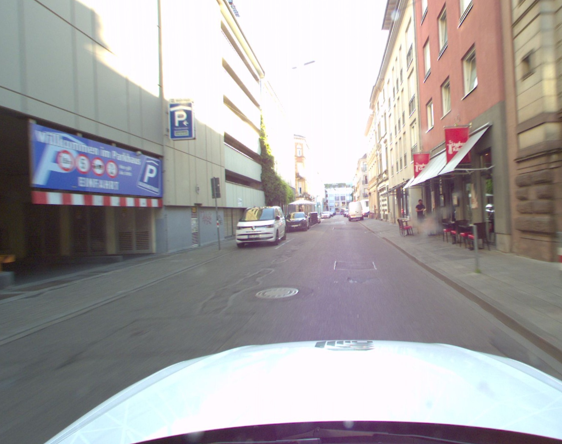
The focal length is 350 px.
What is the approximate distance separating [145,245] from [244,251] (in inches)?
157

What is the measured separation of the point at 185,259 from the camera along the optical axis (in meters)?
13.5

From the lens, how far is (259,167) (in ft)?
106

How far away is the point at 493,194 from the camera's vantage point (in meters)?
9.45

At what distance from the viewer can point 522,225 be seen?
797 cm

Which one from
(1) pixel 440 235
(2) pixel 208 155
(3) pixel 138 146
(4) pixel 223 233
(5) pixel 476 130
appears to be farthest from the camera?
(4) pixel 223 233

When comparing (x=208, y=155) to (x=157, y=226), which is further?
(x=208, y=155)

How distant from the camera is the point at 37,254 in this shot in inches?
645

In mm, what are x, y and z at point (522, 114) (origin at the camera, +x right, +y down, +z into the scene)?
(6062, -2678, 7881)

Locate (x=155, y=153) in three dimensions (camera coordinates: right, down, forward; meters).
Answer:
(-4.74, -2.69, 14.78)

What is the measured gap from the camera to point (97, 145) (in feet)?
38.1

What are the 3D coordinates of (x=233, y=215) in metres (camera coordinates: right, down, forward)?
(-3.12, -0.50, 25.96)

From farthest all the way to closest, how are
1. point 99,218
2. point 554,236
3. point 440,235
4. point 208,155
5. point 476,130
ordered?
point 208,155
point 99,218
point 440,235
point 476,130
point 554,236

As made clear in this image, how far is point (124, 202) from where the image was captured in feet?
42.4

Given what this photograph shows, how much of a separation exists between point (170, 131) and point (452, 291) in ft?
42.7

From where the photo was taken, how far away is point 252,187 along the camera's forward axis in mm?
33773

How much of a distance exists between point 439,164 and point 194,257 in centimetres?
992

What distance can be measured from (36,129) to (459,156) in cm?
1237

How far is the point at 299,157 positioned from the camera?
7188cm

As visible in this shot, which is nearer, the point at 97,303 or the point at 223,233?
the point at 97,303

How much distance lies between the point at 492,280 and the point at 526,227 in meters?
2.86

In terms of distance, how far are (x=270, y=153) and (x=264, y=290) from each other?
27.7 metres

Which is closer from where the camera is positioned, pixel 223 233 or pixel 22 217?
pixel 22 217
